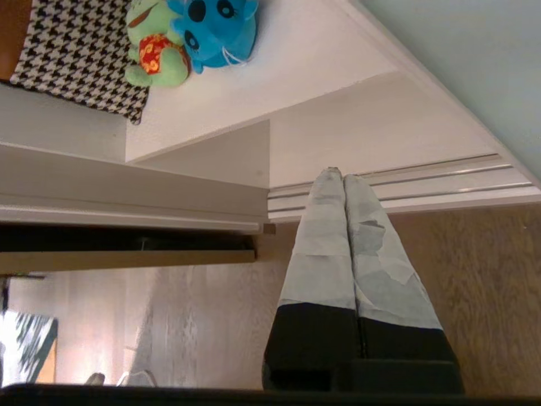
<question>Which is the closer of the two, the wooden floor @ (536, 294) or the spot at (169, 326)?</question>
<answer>Of the wooden floor @ (536, 294) and the spot at (169, 326), the shallower in depth is the wooden floor @ (536, 294).</answer>
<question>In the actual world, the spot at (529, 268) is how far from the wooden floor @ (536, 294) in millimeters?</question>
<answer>In the real scene, the spot at (529, 268) and the wooden floor @ (536, 294) are separated by 54 millimeters, point to point.</answer>
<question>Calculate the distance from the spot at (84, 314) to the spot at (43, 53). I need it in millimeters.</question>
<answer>A string stretched from the spot at (84, 314) to the spot at (43, 53) would measure 2006 millimeters.</answer>
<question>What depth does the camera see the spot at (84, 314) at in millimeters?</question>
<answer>The distance between the camera and the spot at (84, 314) comes out to 2285 millimeters.</answer>
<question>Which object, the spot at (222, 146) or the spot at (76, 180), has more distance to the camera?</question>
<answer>Of the spot at (222, 146) and the spot at (76, 180), the one with the larger depth is the spot at (222, 146).</answer>
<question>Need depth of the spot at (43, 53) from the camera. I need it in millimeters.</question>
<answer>Relative to the camera, the spot at (43, 53) sits at a depth of 659 millimeters.</answer>
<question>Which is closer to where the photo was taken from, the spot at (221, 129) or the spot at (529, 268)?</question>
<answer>From the camera's viewpoint, the closer of the spot at (221, 129) and the spot at (529, 268) is the spot at (221, 129).</answer>
